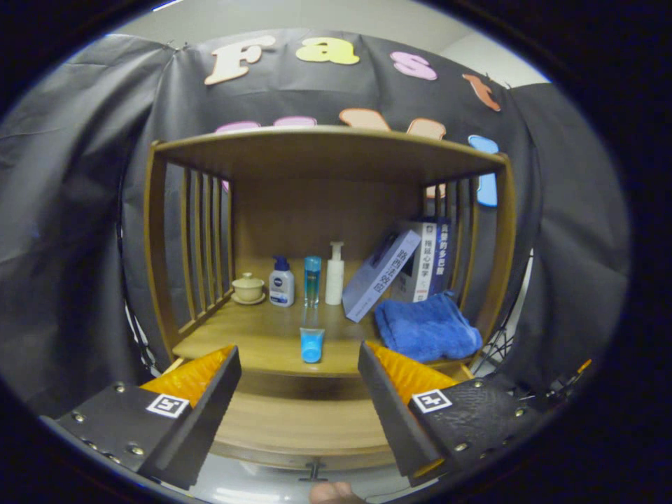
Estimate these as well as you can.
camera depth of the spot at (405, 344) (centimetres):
31.1
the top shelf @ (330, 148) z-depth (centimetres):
31.5
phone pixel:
can't see any phone
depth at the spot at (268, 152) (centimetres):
32.6
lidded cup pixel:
(248, 288)
